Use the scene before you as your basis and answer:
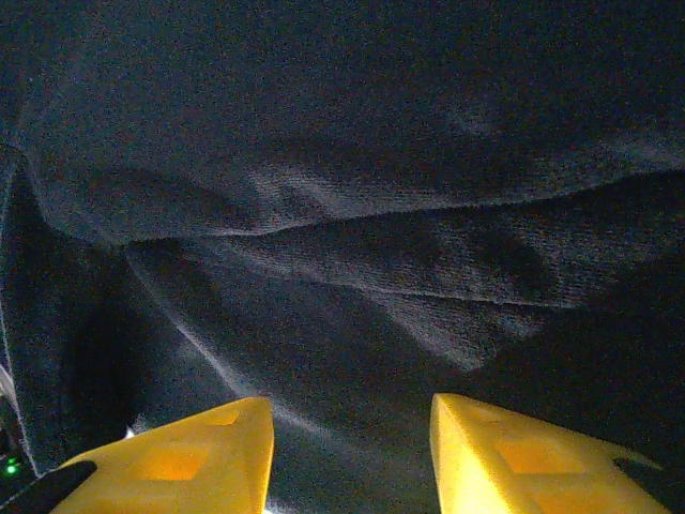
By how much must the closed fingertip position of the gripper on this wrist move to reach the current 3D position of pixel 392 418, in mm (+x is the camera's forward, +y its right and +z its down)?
(5, 10, 2)

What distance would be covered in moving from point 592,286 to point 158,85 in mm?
124

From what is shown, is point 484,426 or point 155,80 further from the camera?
point 155,80

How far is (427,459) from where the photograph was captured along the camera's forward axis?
0.313ft

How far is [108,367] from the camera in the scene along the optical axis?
156 millimetres

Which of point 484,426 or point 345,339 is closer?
point 484,426

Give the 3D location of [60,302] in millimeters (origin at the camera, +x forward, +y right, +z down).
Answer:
(145, -98, 14)

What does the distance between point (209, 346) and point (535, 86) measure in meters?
0.104

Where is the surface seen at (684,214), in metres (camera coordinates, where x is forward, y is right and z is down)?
(0.061, 0.050, -0.007)

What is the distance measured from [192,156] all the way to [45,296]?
79mm

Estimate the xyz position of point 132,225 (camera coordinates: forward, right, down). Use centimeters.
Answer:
(12.2, -6.1, -1.1)

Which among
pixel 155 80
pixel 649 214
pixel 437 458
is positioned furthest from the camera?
pixel 155 80

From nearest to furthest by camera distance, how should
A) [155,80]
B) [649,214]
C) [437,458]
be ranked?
[649,214]
[437,458]
[155,80]

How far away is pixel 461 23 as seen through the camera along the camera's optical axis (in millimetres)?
76

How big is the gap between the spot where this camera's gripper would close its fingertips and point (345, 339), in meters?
0.018

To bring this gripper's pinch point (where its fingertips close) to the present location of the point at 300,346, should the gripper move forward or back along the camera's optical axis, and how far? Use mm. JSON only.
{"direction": "forward", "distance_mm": 21}

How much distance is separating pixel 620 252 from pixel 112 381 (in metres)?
0.165

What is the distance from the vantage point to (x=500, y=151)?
0.242ft

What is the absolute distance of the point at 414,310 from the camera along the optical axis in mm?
87

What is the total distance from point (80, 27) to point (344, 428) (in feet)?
0.542

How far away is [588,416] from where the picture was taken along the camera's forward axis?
7.3cm

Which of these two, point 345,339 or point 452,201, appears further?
point 345,339

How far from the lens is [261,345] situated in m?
0.117

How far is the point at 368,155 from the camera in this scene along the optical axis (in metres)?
0.087

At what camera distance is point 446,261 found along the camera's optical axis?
0.080m

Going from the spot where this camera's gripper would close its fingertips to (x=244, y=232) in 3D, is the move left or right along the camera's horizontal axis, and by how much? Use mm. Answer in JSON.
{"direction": "left", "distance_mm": 26}

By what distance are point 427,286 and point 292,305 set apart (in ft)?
0.137
